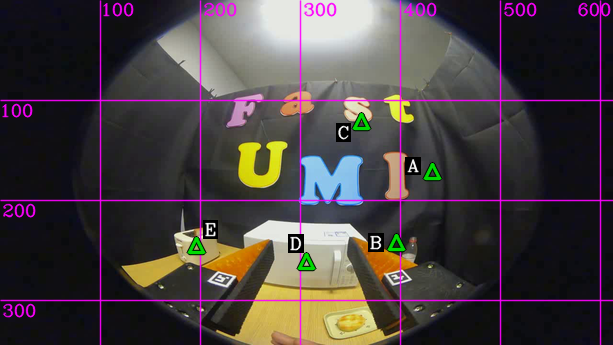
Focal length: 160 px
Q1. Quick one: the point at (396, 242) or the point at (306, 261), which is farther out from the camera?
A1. The point at (396, 242) is farther.

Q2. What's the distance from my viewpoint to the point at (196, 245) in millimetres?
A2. The point at (196, 245) sits about 466 millimetres away.

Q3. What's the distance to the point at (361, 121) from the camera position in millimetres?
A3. Maybe 849 millimetres.

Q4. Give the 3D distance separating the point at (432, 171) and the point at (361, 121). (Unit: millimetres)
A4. Straight line: 555 millimetres.

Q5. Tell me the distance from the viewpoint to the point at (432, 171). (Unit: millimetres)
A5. It's about 721 millimetres away.

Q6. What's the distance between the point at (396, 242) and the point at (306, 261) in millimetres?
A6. That's roughly 562 millimetres.

